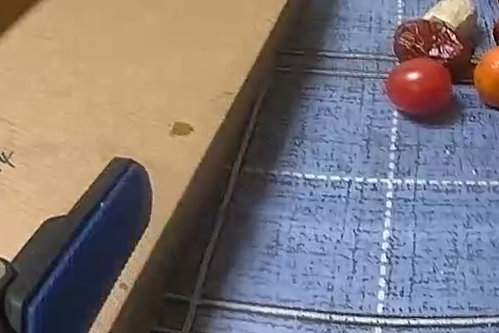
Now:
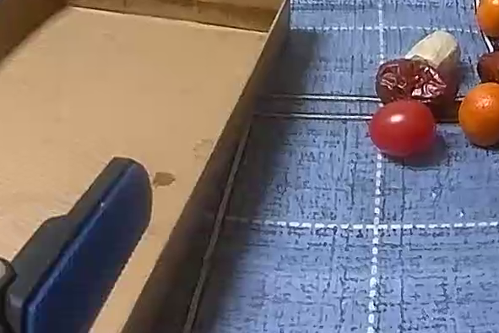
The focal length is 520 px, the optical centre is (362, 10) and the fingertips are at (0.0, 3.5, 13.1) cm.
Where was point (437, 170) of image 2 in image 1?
[451, 128]
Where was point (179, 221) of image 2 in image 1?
[196, 173]
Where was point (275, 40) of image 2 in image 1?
out of view
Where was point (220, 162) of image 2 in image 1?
[238, 116]
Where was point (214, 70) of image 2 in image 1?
[233, 26]
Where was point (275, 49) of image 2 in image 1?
[295, 7]
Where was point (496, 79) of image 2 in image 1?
out of view
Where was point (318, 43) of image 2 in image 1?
[338, 2]
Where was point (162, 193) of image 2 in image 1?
[179, 145]
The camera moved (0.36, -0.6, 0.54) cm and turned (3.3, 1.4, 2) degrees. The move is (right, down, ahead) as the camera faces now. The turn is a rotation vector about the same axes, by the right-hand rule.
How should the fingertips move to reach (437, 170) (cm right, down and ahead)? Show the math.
Match in image 1: (451, 128)
Lens distortion: too large to triangulate
Depth by eye ~ 24.0 cm
Right of the camera ~ 3.6 cm
Down from the camera ~ 7.6 cm
From the fingertips = (right, down, depth) - fingertips = (3.6, 7.6, 24.0) - (0.0, 3.5, 13.1) = (3.6, 4.1, 10.9) cm
Is that point where the fingertips would close? no
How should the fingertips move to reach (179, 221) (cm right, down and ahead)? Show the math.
Match in image 1: (196, 173)
Lens distortion: too large to triangulate
Depth by eye ~ 16.8 cm
Right of the camera ~ -6.6 cm
Down from the camera ~ 7.6 cm
From the fingertips = (right, down, depth) - fingertips = (-6.6, 7.6, 16.8) - (0.0, 3.5, 13.1) = (-6.6, 4.1, 3.7) cm
Is that point where the fingertips would close? no
